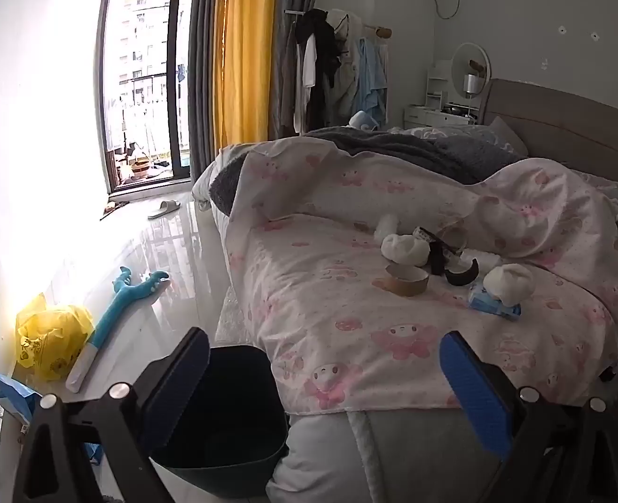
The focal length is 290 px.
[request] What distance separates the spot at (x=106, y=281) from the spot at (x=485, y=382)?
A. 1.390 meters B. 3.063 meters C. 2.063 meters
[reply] A
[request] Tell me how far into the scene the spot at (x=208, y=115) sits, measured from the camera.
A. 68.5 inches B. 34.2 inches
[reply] A
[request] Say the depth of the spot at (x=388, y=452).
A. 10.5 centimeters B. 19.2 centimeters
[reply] B
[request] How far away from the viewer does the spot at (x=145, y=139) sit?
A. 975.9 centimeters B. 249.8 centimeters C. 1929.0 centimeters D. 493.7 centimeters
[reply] B
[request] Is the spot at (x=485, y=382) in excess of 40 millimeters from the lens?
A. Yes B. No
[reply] A
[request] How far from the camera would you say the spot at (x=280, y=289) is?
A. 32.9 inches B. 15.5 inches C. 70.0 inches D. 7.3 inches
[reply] B
